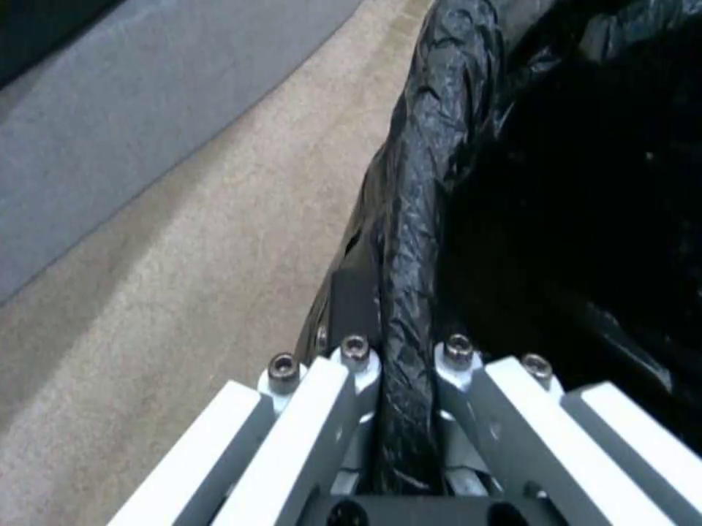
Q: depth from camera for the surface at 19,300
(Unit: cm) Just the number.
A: 41.0
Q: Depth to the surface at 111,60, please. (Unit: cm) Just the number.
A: 37.0
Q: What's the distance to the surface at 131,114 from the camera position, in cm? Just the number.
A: 41.8
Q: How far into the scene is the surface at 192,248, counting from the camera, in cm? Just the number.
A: 47.1
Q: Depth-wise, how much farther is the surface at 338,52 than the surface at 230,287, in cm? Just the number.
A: 21.4
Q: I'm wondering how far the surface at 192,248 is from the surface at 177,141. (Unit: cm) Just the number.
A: 11.9
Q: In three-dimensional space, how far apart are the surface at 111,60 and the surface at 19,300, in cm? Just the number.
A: 23.9
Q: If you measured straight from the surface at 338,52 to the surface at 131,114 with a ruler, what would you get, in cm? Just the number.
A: 38.1
